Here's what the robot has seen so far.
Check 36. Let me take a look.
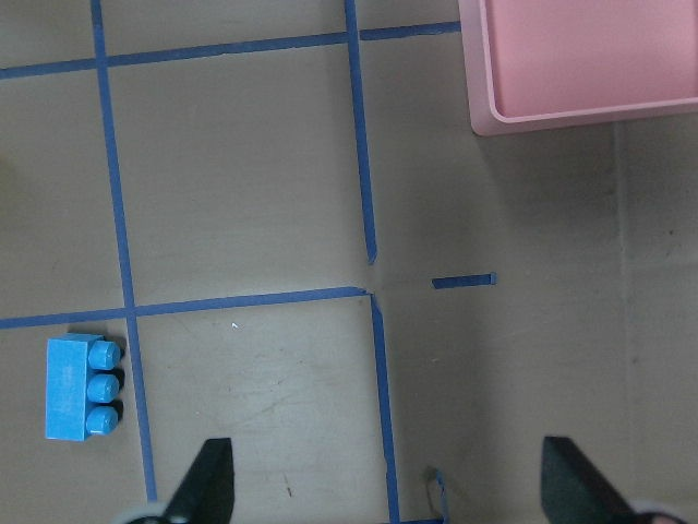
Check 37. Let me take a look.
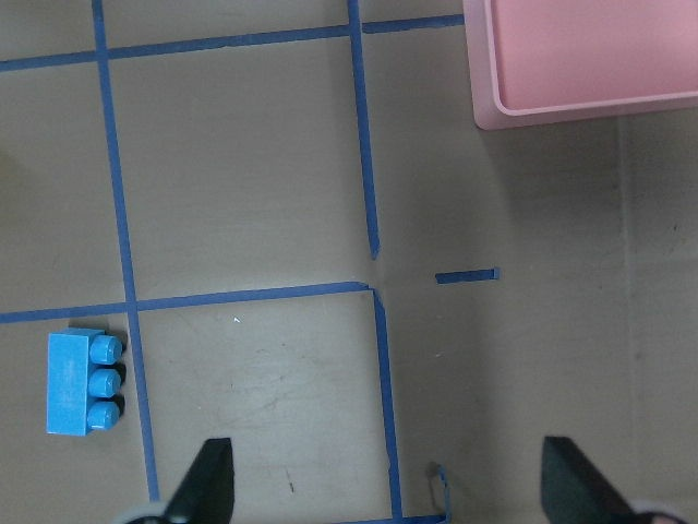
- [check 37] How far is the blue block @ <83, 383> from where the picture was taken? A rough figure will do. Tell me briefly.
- Approximately 477 mm.
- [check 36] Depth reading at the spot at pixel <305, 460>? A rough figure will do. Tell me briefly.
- That's 518 mm.
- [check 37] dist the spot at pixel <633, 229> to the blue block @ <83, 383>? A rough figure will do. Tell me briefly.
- Straight line: 542 mm.
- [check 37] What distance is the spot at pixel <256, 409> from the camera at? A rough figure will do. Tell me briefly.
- 512 mm or so.
